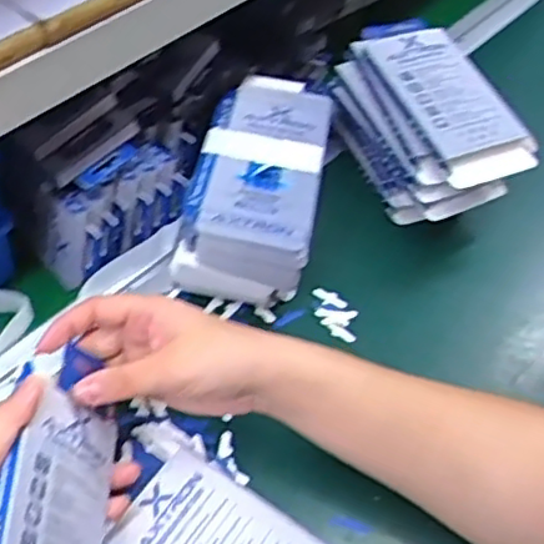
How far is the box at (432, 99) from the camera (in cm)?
63.0
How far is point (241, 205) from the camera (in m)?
0.576
